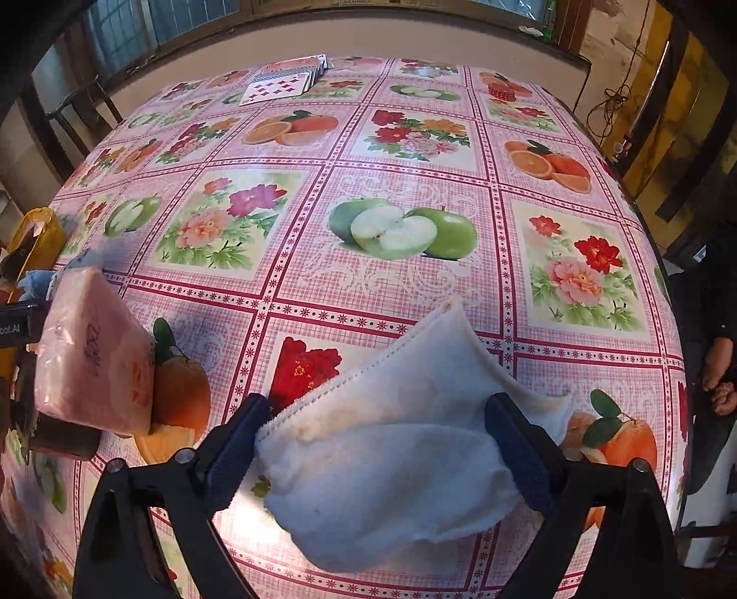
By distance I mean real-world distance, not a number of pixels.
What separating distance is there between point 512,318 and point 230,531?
172 mm

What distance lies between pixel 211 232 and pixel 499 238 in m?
0.183

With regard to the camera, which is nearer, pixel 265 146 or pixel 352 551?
pixel 352 551

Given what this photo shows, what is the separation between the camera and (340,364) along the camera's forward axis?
0.125 meters

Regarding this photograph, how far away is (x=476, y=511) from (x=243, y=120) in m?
0.375

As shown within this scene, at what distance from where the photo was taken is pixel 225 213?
6.55 inches

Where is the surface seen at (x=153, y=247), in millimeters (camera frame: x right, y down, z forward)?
(-161, -51, 155)

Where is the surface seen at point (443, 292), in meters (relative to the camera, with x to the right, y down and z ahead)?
(0.034, -0.012, 0.139)

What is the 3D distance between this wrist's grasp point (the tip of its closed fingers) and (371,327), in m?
0.032

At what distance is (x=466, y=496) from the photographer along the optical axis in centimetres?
8.3

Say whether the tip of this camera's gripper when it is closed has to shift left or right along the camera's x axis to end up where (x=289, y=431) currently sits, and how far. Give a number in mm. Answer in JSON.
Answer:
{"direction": "left", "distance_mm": 34}

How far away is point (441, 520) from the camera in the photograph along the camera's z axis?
0.080 metres

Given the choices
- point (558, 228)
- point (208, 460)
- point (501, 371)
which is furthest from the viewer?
point (558, 228)

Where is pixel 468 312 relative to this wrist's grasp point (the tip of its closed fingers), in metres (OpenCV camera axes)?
(0.044, -0.039, 0.005)

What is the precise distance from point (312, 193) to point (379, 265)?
0.076 metres

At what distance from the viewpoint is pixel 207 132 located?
229 mm

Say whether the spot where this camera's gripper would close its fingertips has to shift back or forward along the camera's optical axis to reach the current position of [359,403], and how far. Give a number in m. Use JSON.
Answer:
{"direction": "back", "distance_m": 0.022}

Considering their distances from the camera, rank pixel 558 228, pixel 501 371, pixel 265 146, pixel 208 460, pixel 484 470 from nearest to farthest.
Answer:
pixel 208 460 < pixel 484 470 < pixel 501 371 < pixel 558 228 < pixel 265 146

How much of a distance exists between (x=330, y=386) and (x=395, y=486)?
4.9 cm

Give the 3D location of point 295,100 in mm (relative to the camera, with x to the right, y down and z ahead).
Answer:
(-94, -254, 251)

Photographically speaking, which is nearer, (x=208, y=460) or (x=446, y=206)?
(x=208, y=460)

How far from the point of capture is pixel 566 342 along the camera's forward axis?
0.124 m

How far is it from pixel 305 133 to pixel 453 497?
0.904 feet

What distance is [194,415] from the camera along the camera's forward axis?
112 millimetres

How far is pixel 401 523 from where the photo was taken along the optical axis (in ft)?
0.256

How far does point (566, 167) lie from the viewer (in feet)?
0.638

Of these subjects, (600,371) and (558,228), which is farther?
(558,228)
